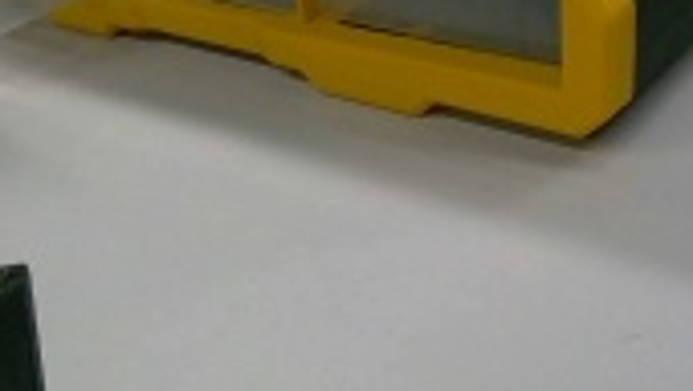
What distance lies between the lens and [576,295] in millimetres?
233

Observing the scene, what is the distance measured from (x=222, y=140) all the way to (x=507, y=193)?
0.380ft

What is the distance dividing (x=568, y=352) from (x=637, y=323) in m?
0.020

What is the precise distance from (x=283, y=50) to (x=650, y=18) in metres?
0.144

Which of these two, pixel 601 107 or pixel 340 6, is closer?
pixel 601 107

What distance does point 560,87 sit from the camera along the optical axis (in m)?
0.277

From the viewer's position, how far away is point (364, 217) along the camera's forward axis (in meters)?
0.280

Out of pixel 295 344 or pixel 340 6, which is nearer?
pixel 295 344

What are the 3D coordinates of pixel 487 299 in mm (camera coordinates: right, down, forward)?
(38, 28, 238)

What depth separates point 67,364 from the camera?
0.805ft

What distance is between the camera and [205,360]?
0.237 m

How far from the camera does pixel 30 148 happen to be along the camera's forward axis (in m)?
0.357

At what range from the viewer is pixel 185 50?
16.39 inches

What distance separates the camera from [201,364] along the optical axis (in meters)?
0.236

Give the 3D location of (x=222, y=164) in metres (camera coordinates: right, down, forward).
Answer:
(-0.044, -0.011, 0.322)

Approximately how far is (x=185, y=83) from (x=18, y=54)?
11.3 cm

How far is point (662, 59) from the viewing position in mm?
300

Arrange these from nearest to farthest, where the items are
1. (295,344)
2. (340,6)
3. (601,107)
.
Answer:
(295,344), (601,107), (340,6)

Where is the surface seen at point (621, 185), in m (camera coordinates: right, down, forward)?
(0.086, -0.003, 0.272)

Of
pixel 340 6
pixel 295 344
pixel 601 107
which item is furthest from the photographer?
pixel 340 6

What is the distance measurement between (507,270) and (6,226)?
17.5cm

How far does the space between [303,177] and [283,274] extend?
5.3cm
